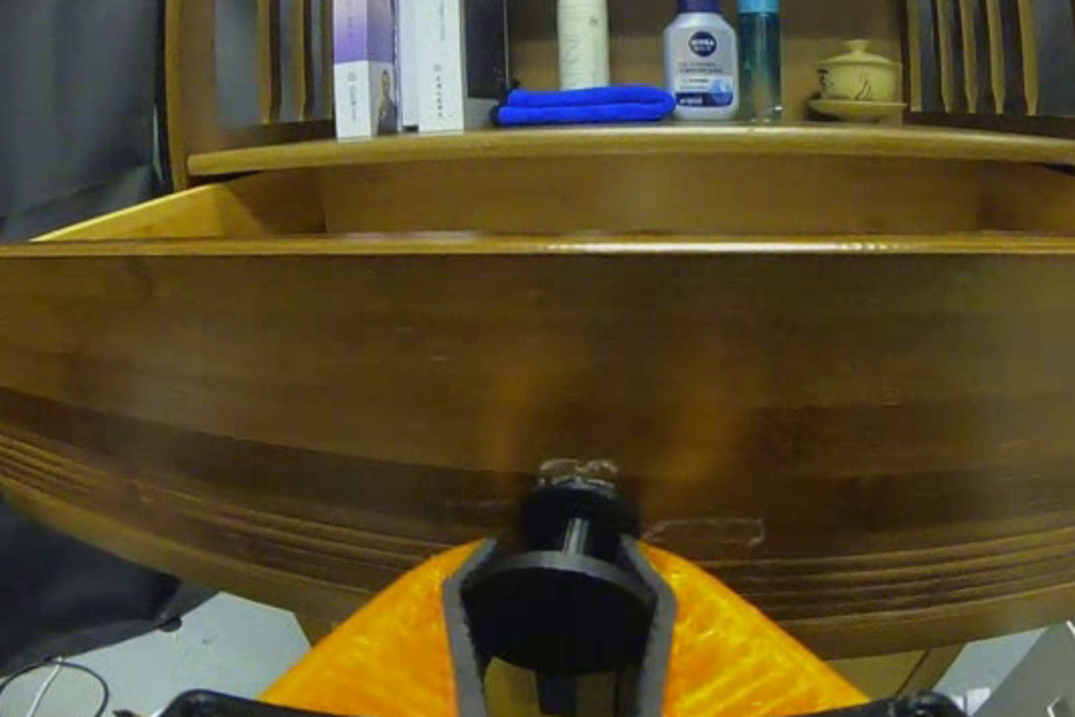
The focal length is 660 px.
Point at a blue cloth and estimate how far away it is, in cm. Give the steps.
Pixel: (616, 102)
Endpoints: (498, 108), (672, 102)
Size in pixels = √((672 - 498)² + (108 - 102)²) = 174 px
Physical size ≈ 13.2 cm
Depth = focal length · physical size / size in pixels = 660 · 13.2 / 174 = 50.1 cm
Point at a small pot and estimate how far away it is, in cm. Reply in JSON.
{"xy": [859, 75], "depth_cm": 50.1}
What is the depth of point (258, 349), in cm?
14.0
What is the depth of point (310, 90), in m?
0.483
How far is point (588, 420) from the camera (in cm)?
13.6
